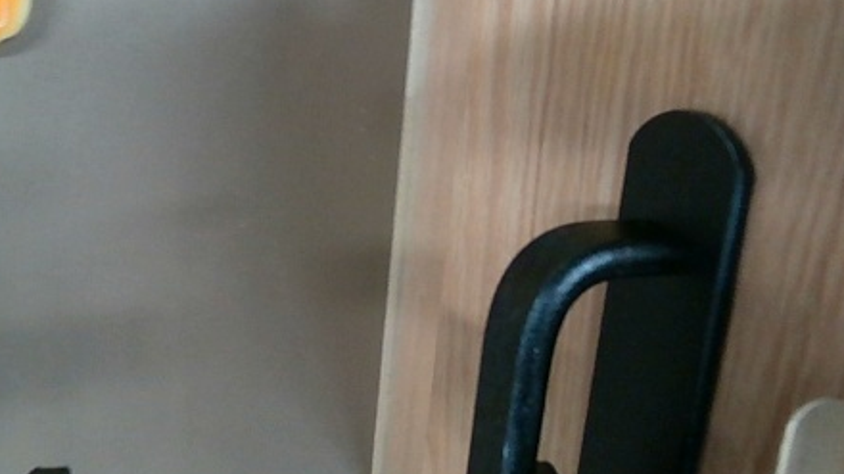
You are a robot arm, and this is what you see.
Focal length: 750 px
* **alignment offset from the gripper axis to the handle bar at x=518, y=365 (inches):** 1.7 right, 1.1 up
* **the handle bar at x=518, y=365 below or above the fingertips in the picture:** above
